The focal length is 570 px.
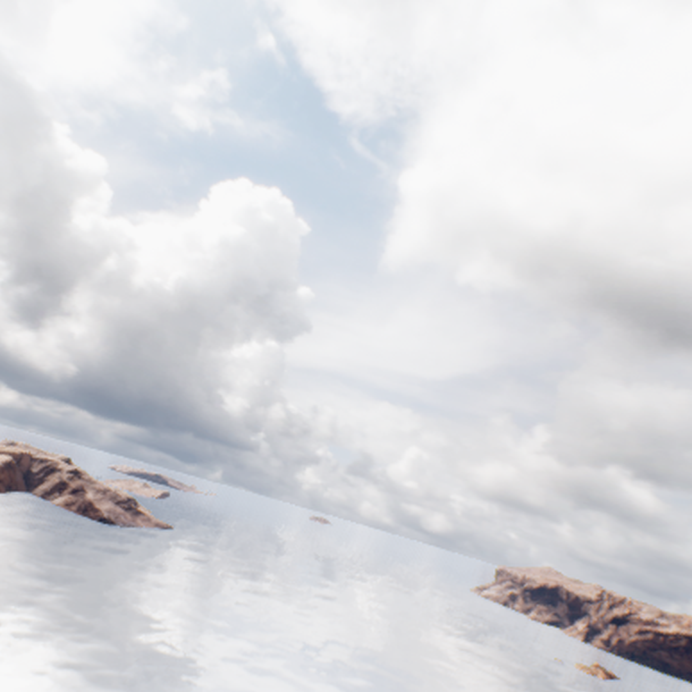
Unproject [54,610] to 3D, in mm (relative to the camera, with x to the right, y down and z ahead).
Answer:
(-33777, 30742, 60200)

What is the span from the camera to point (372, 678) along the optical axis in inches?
2864

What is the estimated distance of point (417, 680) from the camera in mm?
78272

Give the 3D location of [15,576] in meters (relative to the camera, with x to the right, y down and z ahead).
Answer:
(-43.21, 30.30, 67.49)

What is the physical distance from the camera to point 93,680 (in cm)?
4662

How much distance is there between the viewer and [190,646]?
62881mm

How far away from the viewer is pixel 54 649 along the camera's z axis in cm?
5003

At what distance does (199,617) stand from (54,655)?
28.5 m

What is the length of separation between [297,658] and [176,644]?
1693 centimetres

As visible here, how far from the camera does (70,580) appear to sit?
73.5 metres

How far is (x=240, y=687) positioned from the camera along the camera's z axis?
55.7 meters

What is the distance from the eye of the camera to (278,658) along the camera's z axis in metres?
68.5

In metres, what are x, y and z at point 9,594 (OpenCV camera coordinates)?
(-39.53, 29.37, 60.60)

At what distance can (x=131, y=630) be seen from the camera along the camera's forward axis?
6190 cm
